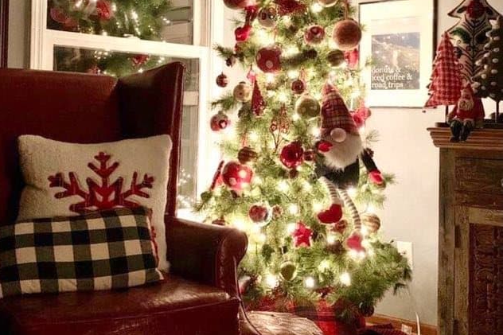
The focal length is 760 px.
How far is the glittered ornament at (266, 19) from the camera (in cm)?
319.0
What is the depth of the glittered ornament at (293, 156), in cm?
306.2
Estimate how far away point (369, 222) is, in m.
3.19
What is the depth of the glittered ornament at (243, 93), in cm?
325.6
